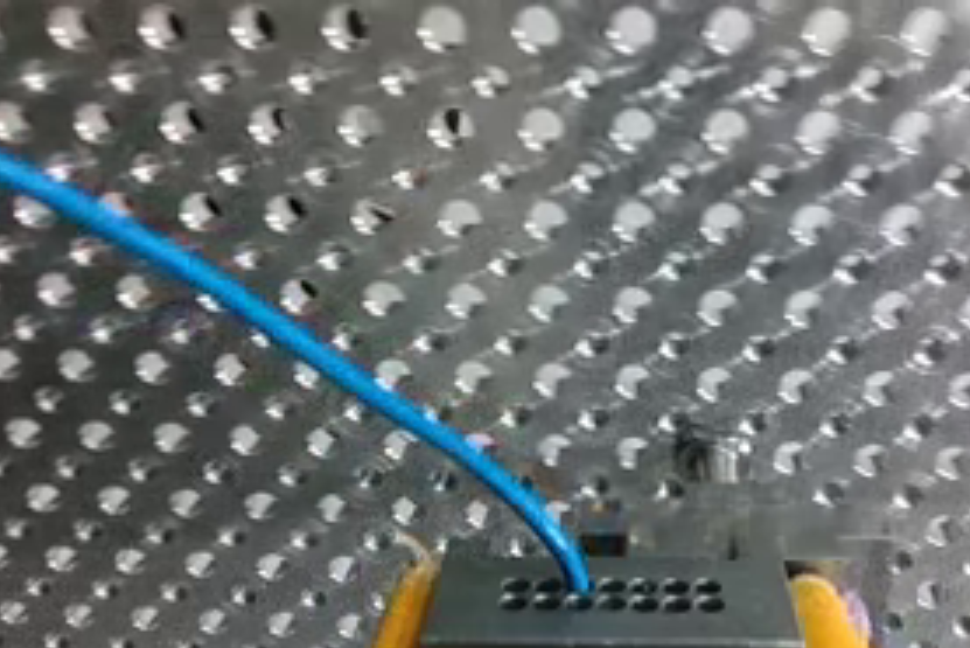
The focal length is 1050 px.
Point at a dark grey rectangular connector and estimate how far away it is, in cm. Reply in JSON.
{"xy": [674, 642], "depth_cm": 11.7}
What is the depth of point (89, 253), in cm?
25.1
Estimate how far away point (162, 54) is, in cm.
22.6
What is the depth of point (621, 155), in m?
0.23
